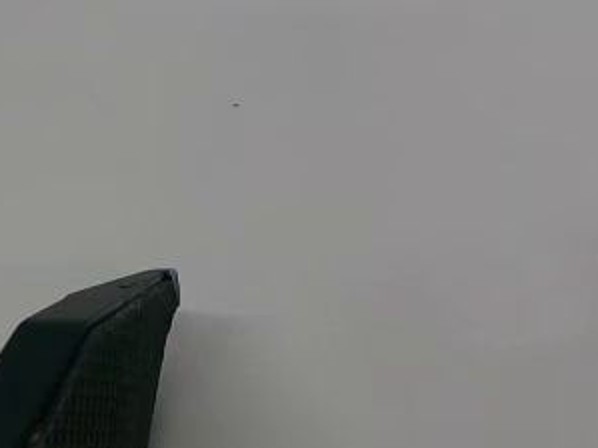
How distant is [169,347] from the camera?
0.11 m

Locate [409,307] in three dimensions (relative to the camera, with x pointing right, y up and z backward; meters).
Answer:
(0.017, -0.013, -0.120)

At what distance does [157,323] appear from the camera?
0.09 meters

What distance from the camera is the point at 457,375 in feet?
0.37

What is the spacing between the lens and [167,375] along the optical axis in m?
0.11

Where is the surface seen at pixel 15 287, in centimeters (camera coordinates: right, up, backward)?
(-4.0, -0.9, -11.5)

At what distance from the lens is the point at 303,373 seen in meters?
0.11

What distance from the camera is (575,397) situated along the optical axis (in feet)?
0.37

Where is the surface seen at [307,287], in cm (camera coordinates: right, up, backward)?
(0.1, -1.0, -12.0)

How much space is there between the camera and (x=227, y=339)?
11.3 cm

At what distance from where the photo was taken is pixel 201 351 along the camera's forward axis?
0.364 ft

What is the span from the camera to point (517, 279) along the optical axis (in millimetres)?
124
